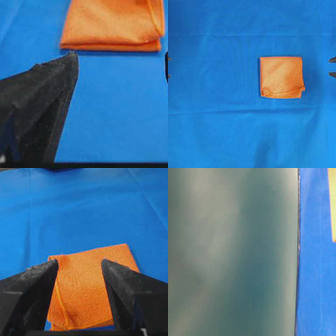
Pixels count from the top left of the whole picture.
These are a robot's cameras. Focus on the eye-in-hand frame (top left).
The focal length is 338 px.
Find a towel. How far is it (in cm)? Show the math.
Location: (114, 18)
Edge pixels: (67, 16), (164, 20)
Size in the image = sqrt((164 - 67)^2 + (20 - 16)^2) = 97 px
True size ≈ 15.0 cm
Depth = focal length * true size / size in the image = 338 * 15.0 / 97 = 52.3 cm
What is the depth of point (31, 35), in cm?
51.4
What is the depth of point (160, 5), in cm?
55.3
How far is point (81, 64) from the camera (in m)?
0.46
